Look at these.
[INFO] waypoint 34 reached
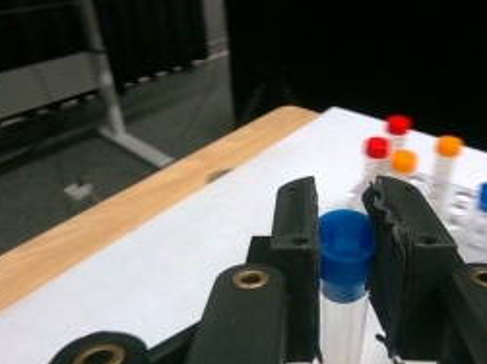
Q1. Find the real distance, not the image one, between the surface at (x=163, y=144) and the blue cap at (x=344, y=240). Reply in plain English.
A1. Around 1.87 m, point to point.

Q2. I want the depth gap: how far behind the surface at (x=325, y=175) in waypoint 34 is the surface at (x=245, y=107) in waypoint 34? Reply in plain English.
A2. 1.13 m farther.

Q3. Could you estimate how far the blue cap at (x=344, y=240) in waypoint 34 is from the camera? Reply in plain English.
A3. It's roughly 0.09 m from the lens.

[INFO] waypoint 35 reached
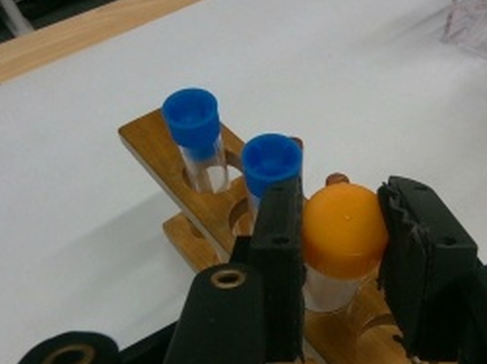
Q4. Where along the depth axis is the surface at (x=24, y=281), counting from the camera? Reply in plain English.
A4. Looks like 0.24 m.

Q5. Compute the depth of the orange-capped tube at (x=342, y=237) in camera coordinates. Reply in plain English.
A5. Close to 0.08 m.

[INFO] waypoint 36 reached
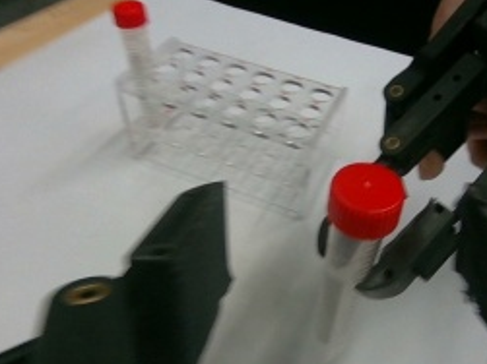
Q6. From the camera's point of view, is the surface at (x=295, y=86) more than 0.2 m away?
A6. Yep

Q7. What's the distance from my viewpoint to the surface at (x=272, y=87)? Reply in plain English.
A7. The camera is 0.32 m from the surface at (x=272, y=87).

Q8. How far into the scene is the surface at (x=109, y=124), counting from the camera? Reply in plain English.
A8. I'd say 0.40 m.

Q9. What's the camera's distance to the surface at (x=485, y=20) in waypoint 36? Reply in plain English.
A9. Around 0.15 m.

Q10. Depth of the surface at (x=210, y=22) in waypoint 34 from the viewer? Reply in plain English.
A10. 2.76 m, roughly.

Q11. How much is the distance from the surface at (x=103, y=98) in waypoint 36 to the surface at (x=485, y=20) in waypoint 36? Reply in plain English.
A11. Somewhere around 0.36 m.

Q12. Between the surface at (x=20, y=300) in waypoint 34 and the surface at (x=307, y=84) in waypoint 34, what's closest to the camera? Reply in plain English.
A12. It looks like the surface at (x=20, y=300) in waypoint 34 is nearer.

